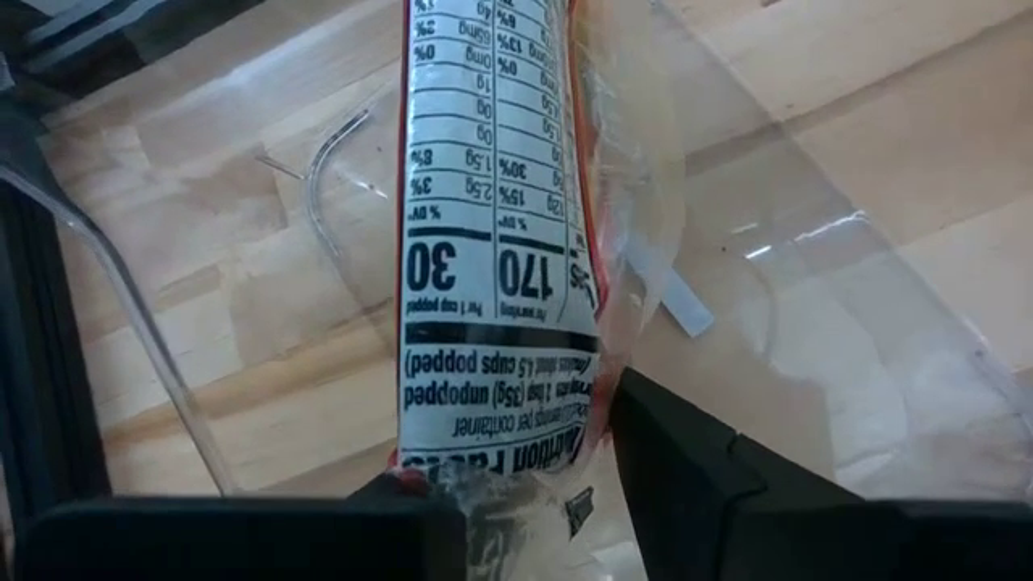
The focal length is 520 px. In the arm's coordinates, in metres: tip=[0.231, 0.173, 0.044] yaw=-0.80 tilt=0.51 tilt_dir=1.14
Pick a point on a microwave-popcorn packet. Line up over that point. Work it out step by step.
Microwave-popcorn packet: pixel (491, 242)
Where the gripper would land: (591, 377)
Gap right in the image ≈ -0.005 m
Gap up in the image ≈ 0.020 m
Image right, in the arm's axes = (cos(yaw), sin(yaw)) = (cos(-0.80), sin(-0.80)) = (0.697, -0.717)
Image up, in the arm's axes = (-sin(yaw), cos(yaw)) = (0.717, 0.697)
Move = gap right * image right + gap up * image up = -0.005 * (0.697, -0.717) + 0.020 * (0.717, 0.697) = (0.011, 0.018) m
New position = tip + move = (0.231, 0.173) + (0.011, 0.018) = (0.242, 0.191) m
Distance to move = sqrt(0.011^2 + 0.018^2) = 0.021 m
Already lined up (within 0.02 m)? 0.021 >= 0.02, so no
